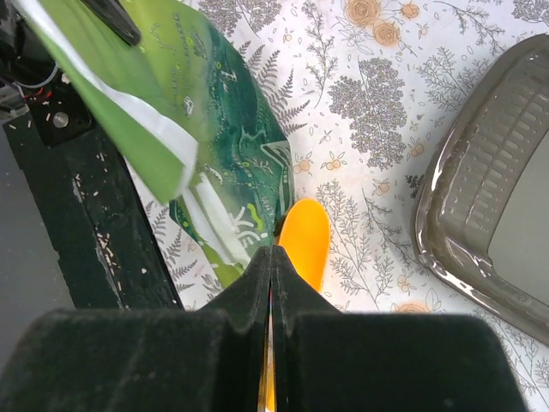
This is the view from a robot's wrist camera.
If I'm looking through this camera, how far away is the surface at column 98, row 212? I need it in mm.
411 millimetres
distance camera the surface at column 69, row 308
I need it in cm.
41 centimetres
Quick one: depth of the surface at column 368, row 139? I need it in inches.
15 inches
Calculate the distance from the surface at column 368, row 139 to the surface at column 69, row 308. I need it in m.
0.41 metres
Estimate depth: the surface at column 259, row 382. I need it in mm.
63 millimetres
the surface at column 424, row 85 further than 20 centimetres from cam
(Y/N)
Y
